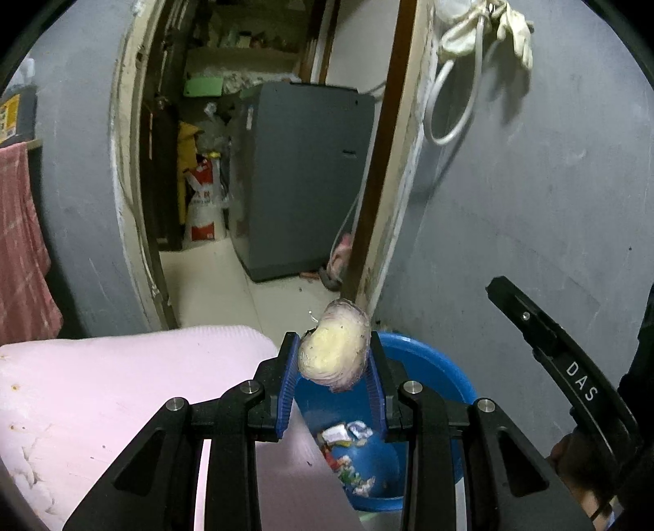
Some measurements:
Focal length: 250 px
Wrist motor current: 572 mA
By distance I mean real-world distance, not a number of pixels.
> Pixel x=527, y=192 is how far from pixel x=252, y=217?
approx 90.5 centimeters
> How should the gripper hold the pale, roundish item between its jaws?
Gently but firmly, without crushing it
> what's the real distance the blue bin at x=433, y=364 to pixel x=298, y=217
Estimated: 81.4 centimeters.
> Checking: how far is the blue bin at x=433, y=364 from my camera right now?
Approximately 34.6 centimeters.
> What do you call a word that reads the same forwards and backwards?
A word like that is called a palindrome.
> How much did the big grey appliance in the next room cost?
I can't tell its price from a photo.
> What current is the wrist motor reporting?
The wrist motor is reporting 572 mA.
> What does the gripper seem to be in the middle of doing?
Dropping something into a trash bin
